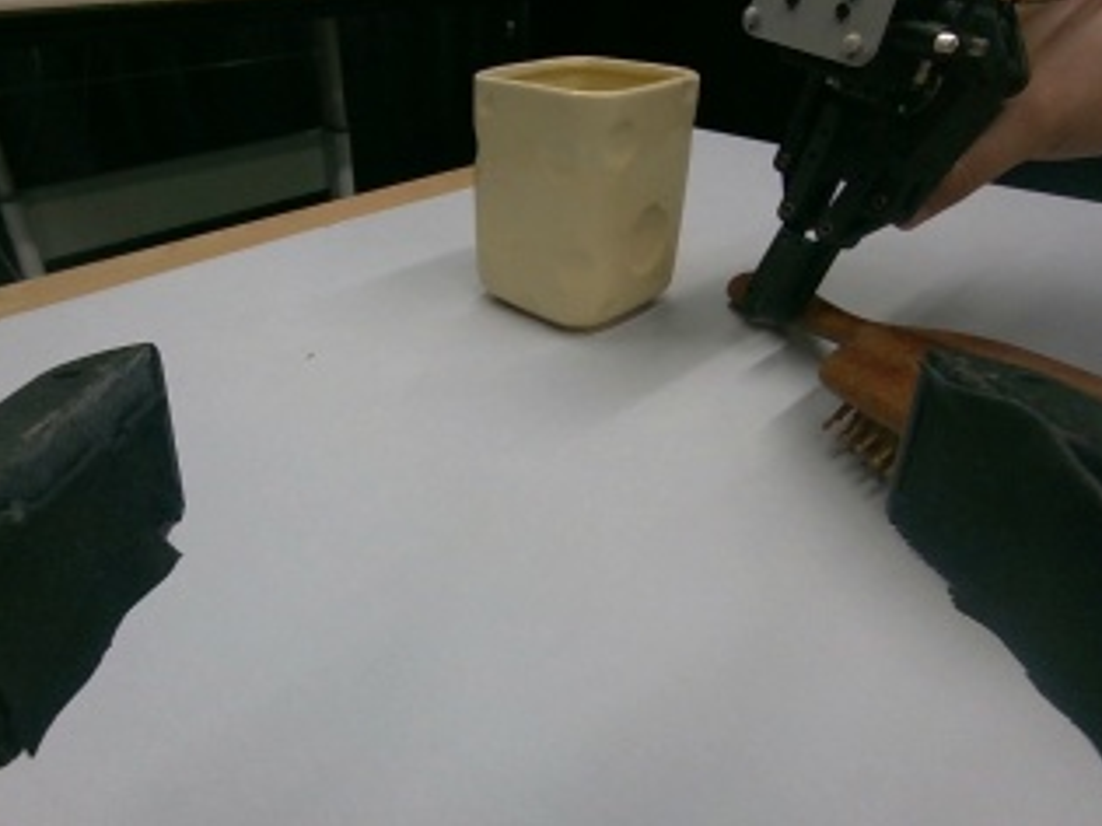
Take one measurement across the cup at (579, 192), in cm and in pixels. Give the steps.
Actual size: about 9.6 cm
Edges: (477, 192), (683, 192)
Apparent size = 683 - 477 = 206 px
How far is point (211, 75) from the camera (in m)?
1.871
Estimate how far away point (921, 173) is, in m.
0.278
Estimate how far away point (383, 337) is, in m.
0.363
